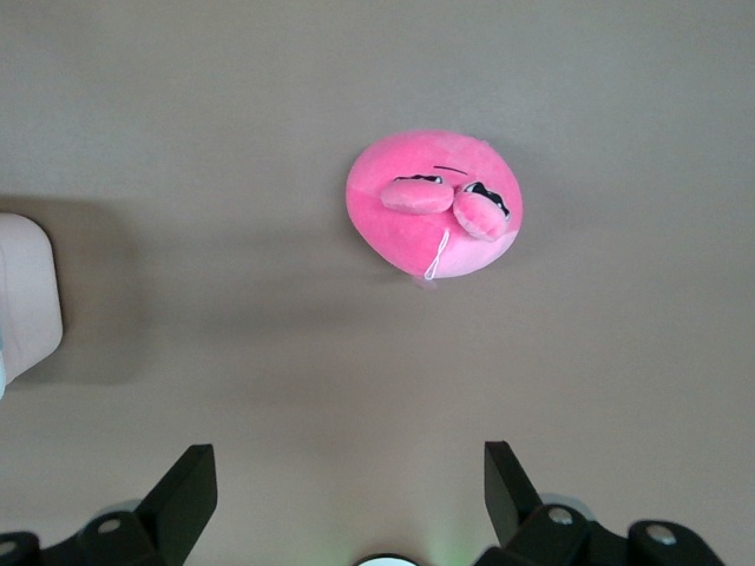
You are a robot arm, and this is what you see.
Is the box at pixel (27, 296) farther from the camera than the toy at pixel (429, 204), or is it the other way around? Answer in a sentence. The box is more distant.
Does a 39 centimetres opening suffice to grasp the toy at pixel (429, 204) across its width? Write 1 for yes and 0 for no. 1
